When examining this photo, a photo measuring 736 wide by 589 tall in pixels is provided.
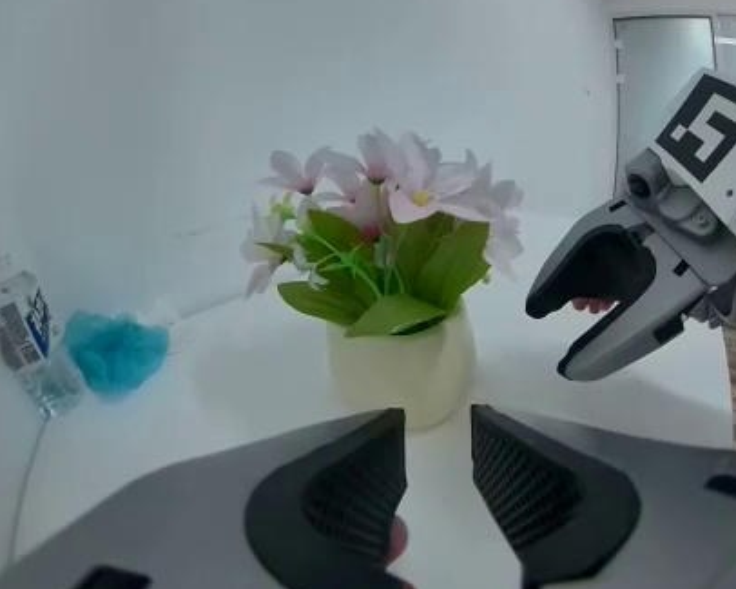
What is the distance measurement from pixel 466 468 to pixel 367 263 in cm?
14.9

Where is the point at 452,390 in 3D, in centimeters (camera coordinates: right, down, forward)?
(5.9, 7.2, 18.9)

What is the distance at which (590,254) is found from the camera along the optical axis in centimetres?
15.4

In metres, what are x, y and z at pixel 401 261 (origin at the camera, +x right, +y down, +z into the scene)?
(0.018, -0.018, 0.150)

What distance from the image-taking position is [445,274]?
0.476 ft

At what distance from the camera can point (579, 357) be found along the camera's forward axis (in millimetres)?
109

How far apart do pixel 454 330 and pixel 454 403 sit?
0.06 m

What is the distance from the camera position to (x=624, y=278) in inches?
5.54

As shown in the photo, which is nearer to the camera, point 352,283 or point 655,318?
point 655,318

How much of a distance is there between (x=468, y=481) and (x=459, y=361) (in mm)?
81

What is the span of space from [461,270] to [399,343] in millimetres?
59

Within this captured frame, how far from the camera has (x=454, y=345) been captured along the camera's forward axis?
0.18 metres

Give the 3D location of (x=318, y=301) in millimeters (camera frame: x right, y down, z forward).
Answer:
(-31, 5, 173)

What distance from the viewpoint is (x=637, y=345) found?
0.10m

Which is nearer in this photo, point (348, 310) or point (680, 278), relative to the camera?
point (680, 278)

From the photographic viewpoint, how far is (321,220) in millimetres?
152

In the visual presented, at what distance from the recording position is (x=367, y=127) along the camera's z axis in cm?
45.9

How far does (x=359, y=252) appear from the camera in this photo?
0.15 metres

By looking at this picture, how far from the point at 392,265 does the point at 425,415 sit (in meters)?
0.11

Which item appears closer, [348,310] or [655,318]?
[655,318]

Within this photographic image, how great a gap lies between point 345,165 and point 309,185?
0.03 metres
